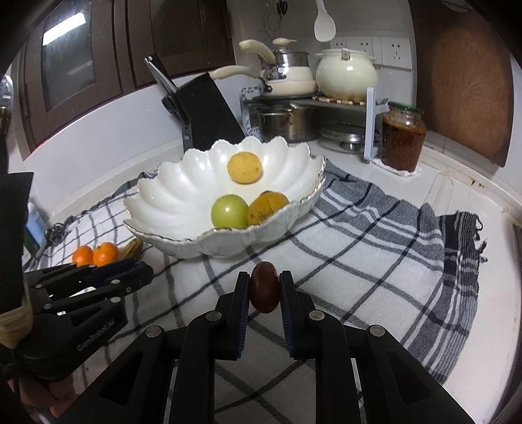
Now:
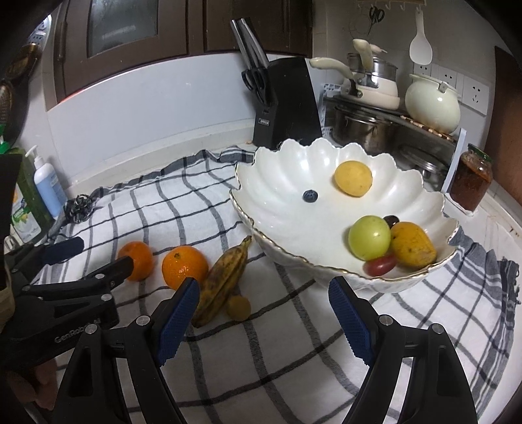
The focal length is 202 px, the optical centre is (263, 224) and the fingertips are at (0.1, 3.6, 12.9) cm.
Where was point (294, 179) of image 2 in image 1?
[195, 181]
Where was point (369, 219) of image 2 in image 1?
[224, 198]
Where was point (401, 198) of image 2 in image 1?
[293, 173]
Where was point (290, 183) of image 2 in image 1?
[192, 185]
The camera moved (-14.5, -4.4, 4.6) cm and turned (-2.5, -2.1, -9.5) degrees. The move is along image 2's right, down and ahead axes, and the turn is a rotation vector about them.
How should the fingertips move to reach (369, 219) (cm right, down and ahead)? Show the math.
Match in image 1: (224, 198)
Lens distortion: too large to triangulate
Depth ≈ 19.0 cm
Right of the camera ≈ 11.0 cm
Down from the camera ≈ -0.4 cm
From the fingertips = (right, down, depth) - fingertips = (11.0, -0.4, 19.0) - (0.1, 3.6, 12.9) = (10.9, -4.0, 6.1) cm
Between the fingers? no
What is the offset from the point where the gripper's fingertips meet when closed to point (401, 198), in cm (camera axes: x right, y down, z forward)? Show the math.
Match in image 1: (293, 173)
Lens distortion: too large to triangulate
Depth ≈ 26.4 cm
Right of the camera ≈ 21.8 cm
Down from the camera ≈ -4.1 cm
From the fingertips = (right, down, depth) - fingertips = (21.8, -4.1, 26.4) - (0.1, 3.6, 12.9) = (21.7, -7.7, 13.5) cm
Between the fingers? no
